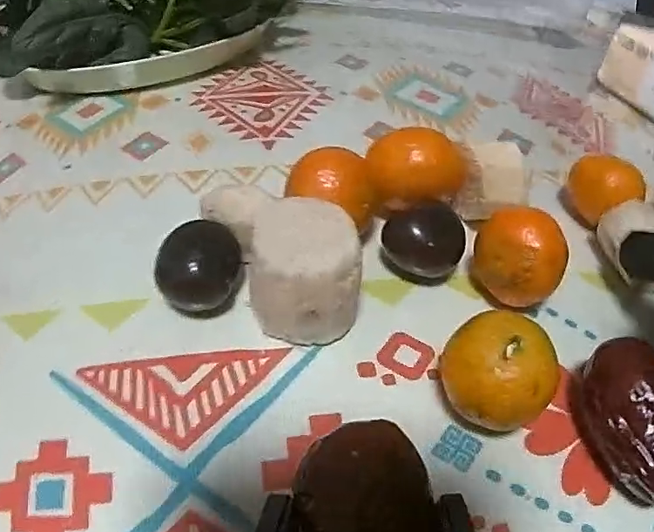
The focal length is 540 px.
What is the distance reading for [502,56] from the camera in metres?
0.366

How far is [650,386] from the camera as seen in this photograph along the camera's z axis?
13.0 centimetres

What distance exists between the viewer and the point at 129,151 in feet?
0.765

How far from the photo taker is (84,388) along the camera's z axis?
5.73 inches

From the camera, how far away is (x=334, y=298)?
15.0cm

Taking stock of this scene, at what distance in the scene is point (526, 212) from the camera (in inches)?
6.67

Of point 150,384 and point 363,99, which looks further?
point 363,99

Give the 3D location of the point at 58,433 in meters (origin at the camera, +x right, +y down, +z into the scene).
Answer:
(-0.078, 0.044, 0.134)

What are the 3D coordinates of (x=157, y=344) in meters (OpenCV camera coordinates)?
(-0.053, 0.023, 0.159)

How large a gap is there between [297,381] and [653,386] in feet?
0.344

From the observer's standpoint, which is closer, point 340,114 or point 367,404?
point 367,404

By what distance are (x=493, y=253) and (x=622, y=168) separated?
91 millimetres

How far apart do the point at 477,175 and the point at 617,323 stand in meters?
0.078

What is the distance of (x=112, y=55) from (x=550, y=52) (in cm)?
33.1

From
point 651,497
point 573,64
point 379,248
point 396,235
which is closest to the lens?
point 651,497

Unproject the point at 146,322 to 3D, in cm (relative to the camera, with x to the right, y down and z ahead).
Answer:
(-5.8, 1.6, 16.5)

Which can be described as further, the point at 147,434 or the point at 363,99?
the point at 363,99

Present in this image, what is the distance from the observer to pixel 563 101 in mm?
322

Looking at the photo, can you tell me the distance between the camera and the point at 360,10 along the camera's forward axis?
389 millimetres

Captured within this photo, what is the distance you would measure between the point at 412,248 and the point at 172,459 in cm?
9.8

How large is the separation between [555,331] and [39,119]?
0.273m

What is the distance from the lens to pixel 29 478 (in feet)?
0.405

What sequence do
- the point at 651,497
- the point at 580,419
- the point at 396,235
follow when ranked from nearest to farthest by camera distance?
the point at 651,497, the point at 580,419, the point at 396,235
